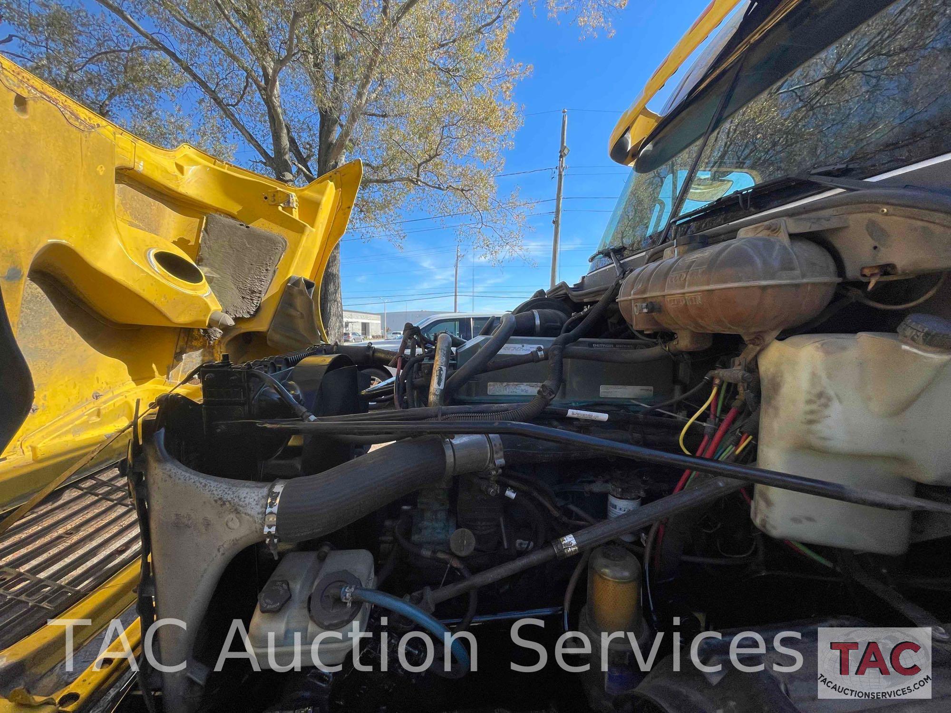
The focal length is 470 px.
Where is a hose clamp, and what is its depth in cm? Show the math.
Pixel: (273, 515)
Edges: (274, 558), (276, 480)
Apparent span = √((276 − 274)² + (558 − 480)²) = 78 px
Physical span ≈ 12.8 cm
Distance = focal length × physical span / apparent span = 470 × 12.8 / 78 = 77.1 cm
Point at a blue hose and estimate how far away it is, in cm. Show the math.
Pixel: (410, 615)
Edges: (345, 586), (468, 653)
Apparent span = √((468 − 345)² + (653 − 586)²) = 140 px
Physical span ≈ 23.1 cm
Distance = focal length × physical span / apparent span = 470 × 23.1 / 140 = 77.5 cm
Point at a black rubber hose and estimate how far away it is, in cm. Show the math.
Pixel: (593, 535)
Edges: (422, 595), (739, 484)
Apparent span = √((739 − 422)² + (595 − 484)²) = 336 px
Physical span ≈ 57.5 cm
Distance = focal length × physical span / apparent span = 470 × 57.5 / 336 = 80.4 cm
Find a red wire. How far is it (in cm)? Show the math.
Pixel: (705, 453)
Edges: (654, 556), (734, 406)
Apparent span = √((734 − 654)² + (556 − 406)²) = 170 px
Physical span ≈ 29.9 cm
Distance = focal length × physical span / apparent span = 470 × 29.9 / 170 = 82.7 cm
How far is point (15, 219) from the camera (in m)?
1.024
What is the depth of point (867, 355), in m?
0.645
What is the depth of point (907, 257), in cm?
62.8
